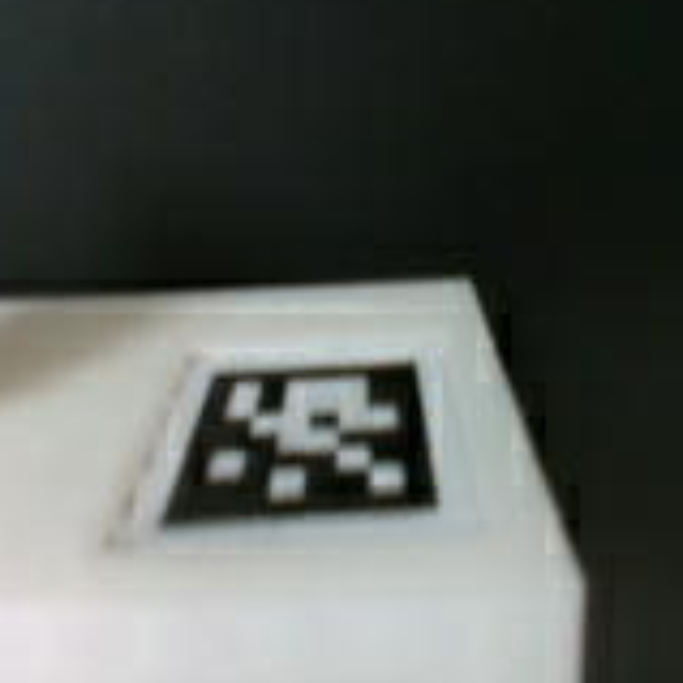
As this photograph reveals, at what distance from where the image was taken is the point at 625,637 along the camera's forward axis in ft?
0.351

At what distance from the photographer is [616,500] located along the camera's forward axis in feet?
0.340

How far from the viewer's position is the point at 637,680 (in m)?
0.108

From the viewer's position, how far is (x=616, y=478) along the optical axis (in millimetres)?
103

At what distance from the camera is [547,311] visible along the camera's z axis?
0.325ft
